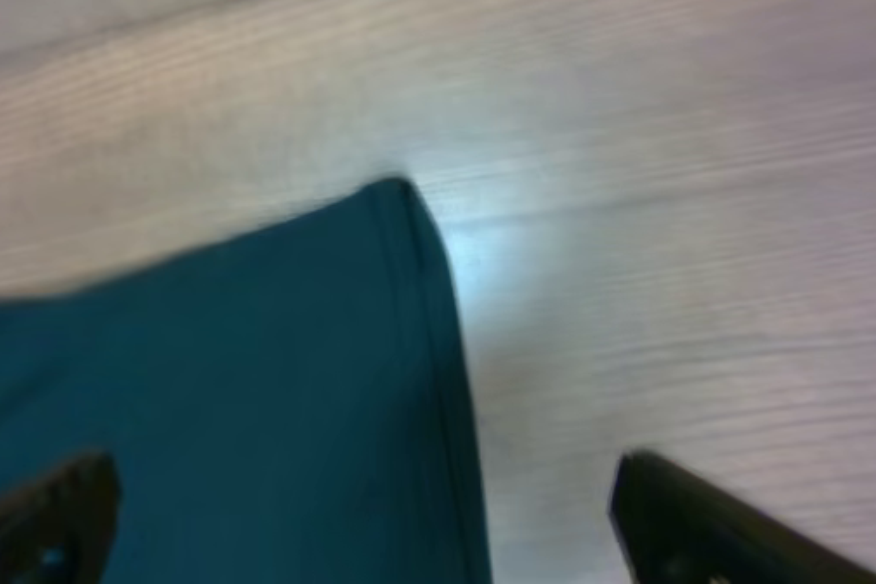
Relative to where the hand is now, is the dark fabric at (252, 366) left or right?
Left for the dark fabric.
How far in the gripper's pointing direction does the dark fabric lie beyond the fingertips? Roughly is fine.
Still 22cm.
